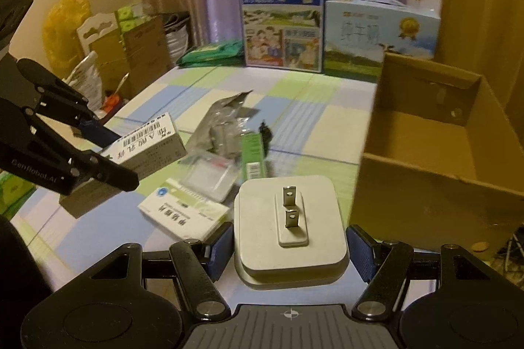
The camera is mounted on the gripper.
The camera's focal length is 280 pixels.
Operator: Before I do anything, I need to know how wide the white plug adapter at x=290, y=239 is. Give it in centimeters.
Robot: About 5.1 centimeters.
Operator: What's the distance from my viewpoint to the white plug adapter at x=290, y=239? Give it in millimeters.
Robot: About 118 millimeters.
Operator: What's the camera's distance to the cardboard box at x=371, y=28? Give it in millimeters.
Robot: About 571 millimeters.
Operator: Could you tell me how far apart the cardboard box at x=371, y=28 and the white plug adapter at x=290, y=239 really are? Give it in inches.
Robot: About 23.8 inches.
